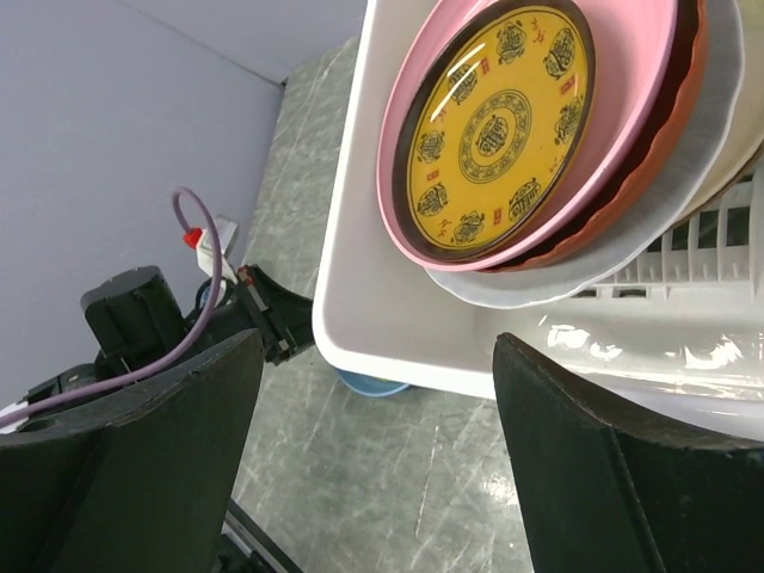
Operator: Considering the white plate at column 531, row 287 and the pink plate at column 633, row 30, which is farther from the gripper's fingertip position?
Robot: pink plate
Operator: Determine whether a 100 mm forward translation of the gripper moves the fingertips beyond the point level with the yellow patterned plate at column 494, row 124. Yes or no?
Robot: No.
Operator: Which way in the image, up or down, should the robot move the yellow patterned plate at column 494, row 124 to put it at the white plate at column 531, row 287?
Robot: down
